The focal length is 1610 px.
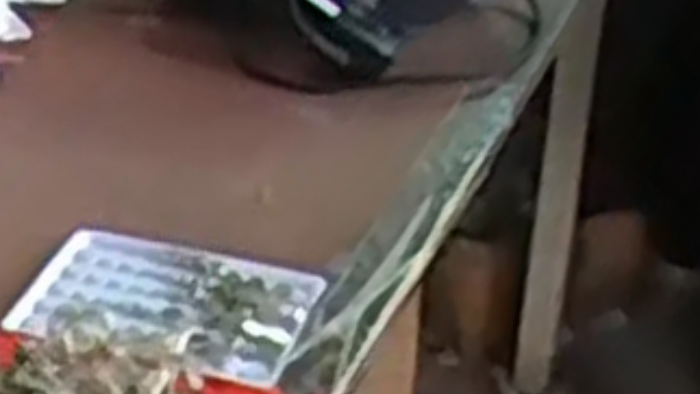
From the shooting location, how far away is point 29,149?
885 mm

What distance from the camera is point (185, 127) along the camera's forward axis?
0.92 m

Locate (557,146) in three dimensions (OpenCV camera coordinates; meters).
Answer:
(0.232, -0.056, 1.830)

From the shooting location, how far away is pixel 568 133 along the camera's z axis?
1809 millimetres

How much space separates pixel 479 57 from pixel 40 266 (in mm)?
388

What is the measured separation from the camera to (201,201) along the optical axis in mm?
873

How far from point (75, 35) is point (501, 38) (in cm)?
28.8

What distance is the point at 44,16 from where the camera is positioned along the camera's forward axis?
105.2 centimetres

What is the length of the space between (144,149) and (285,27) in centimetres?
15.7

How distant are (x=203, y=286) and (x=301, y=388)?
0.08m

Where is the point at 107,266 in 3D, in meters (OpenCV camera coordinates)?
(-0.119, 0.034, 0.783)

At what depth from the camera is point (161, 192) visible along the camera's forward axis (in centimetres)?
87.0

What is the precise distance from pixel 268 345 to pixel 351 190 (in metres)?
0.17

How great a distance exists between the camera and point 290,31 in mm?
1004

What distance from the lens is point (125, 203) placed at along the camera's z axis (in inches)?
33.57

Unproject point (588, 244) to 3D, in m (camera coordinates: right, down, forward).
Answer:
(0.297, 0.059, 2.055)

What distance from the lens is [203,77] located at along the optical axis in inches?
38.84

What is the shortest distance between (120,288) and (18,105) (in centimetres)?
20.2
